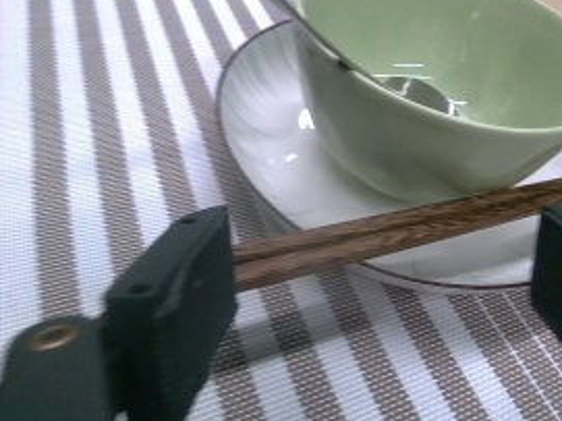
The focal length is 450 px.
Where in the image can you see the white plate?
(262, 133)

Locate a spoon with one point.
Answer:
(407, 90)

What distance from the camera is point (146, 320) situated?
0.218 ft

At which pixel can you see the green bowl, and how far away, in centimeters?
(459, 81), 22.1 centimeters

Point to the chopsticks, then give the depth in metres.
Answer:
(440, 220), 0.145 metres

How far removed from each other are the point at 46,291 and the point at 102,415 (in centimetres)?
12.2

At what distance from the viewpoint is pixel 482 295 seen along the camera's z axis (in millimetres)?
173

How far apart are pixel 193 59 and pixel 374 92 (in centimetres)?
15.6

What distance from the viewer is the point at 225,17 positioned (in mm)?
293

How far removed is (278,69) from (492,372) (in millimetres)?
170

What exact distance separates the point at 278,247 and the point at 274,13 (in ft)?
0.73

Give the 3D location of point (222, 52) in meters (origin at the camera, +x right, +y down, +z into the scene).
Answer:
(-0.033, -0.091, 0.265)

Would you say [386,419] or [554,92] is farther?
[554,92]

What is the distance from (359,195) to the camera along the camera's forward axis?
195mm

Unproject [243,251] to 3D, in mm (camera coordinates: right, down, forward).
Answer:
(-9, 11, 121)

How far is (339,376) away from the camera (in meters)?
0.15

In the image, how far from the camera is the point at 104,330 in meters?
0.07

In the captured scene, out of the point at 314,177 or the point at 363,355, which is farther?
the point at 314,177

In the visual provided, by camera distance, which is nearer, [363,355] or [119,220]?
[363,355]

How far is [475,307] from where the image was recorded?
0.17 m

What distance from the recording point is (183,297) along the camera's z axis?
7.3cm
